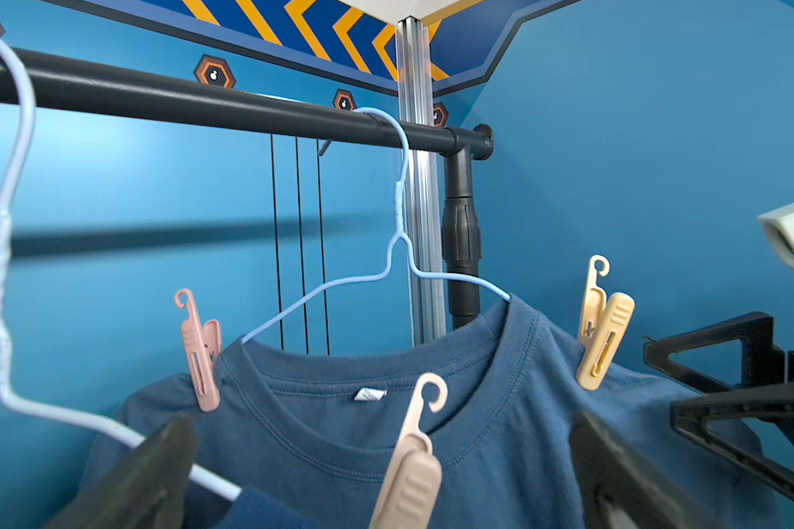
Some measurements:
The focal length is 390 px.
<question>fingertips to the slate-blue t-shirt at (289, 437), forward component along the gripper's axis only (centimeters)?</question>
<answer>Something like 9.7 centimeters.</answer>
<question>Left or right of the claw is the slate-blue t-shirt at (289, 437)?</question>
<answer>Left, judging by the image.</answer>
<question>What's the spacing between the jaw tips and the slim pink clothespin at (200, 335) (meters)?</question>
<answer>That's about 0.203 meters.</answer>
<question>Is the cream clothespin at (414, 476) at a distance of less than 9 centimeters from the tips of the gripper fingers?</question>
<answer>yes</answer>
